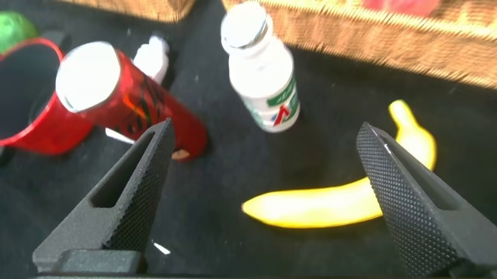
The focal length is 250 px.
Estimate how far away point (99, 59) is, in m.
0.174
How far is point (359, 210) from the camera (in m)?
0.211
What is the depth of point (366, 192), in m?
0.212
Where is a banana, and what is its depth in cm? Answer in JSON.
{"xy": [337, 205], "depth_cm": 21.6}
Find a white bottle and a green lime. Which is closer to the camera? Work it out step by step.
White bottle: at (261, 59), depth ~ 16.8 cm
Green lime: at (18, 29), depth ~ 38.4 cm
Compare the depths: 16.8 < 38.4
Answer: white bottle
